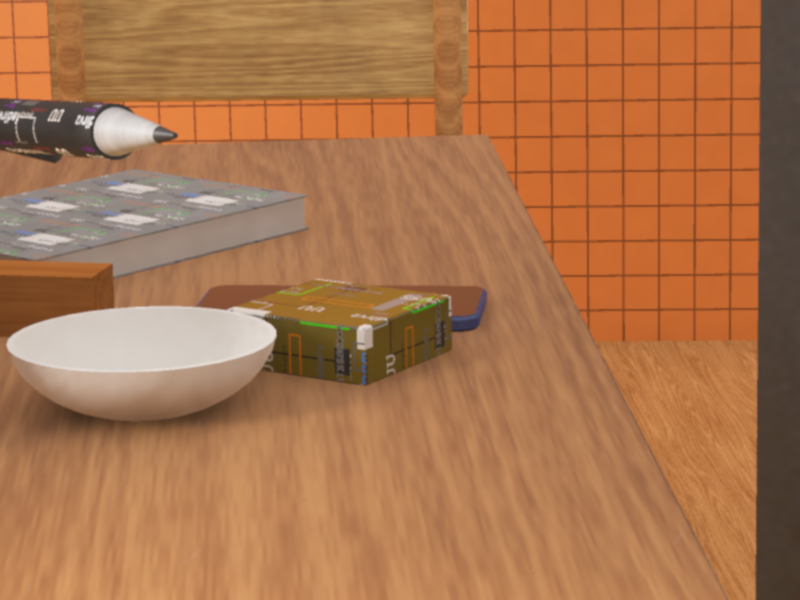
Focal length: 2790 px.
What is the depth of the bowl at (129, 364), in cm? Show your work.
Real size ≈ 11.3 cm
Opposite edges: (17, 369), (266, 359)
Apparent size = √((266 − 17)² + (369 − 359)²) = 249 px
Distance from the camera = focal length × real size / apparent size = 2790 × 11.3 / 249 = 126.6 cm
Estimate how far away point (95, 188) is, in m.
1.72
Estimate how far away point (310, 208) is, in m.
1.75
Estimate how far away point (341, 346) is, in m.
1.33
